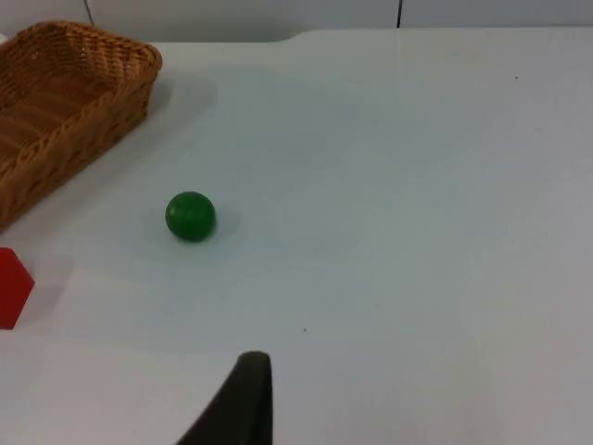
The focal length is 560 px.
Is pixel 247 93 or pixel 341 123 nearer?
pixel 341 123

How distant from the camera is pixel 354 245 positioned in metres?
0.506

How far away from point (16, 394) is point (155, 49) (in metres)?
0.364

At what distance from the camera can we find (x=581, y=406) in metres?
0.405

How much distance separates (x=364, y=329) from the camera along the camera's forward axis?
1.481ft

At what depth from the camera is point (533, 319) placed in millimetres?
451

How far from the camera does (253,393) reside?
95 mm

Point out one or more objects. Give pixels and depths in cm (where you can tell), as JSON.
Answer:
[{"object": "green ball", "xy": [190, 216], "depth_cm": 49.0}, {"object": "red cube", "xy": [11, 286]}]

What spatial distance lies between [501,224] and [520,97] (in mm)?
193

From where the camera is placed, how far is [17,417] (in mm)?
417

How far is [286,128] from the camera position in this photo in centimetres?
61.3

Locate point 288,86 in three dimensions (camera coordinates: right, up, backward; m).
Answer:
(-0.008, 0.178, -0.660)

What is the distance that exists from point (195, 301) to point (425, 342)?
0.190 metres

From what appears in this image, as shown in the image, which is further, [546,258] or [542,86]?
[542,86]

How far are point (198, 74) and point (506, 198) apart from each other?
0.383 m

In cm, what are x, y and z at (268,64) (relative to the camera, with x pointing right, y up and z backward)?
(-3.3, 21.2, -69.0)

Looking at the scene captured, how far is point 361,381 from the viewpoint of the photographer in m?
0.424

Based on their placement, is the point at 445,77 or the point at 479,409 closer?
the point at 479,409
